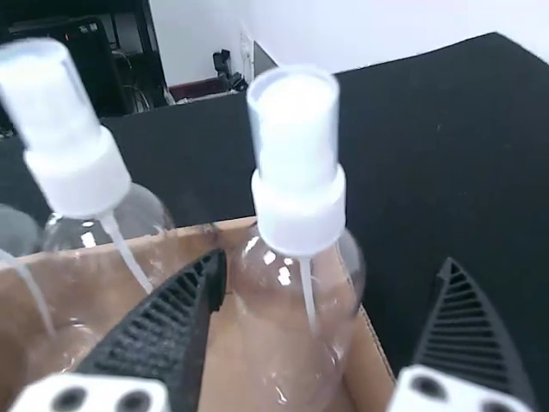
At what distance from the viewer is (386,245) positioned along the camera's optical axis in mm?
233

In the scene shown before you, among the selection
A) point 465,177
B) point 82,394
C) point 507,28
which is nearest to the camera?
point 82,394

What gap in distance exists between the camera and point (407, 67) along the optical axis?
35.9 cm

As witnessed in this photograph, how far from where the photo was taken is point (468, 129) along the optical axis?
0.29 metres

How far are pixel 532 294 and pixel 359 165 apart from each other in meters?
0.13

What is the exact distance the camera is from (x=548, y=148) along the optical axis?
0.907ft

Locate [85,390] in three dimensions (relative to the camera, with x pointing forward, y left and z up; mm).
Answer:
(74, 35, -34)

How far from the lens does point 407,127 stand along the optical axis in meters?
0.30

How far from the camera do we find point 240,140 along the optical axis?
12.29 inches

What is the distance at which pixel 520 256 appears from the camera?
0.727 feet

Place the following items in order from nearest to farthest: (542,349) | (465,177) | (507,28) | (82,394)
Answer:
(82,394), (542,349), (465,177), (507,28)

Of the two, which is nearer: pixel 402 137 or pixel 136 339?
pixel 136 339

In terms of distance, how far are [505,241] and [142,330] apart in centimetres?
21.3

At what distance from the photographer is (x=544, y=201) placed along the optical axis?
0.25 metres

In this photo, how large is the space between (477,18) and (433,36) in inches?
2.59

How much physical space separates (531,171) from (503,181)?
0.073ft

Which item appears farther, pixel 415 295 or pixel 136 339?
pixel 415 295

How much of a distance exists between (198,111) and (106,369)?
0.29 m

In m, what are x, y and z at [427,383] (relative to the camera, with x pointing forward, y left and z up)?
(0.077, -0.030, -0.035)

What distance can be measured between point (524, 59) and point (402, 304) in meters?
0.29

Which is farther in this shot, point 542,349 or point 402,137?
point 402,137

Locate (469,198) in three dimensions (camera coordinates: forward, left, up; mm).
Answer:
(251, -124, 5)

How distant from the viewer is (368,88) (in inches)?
13.37
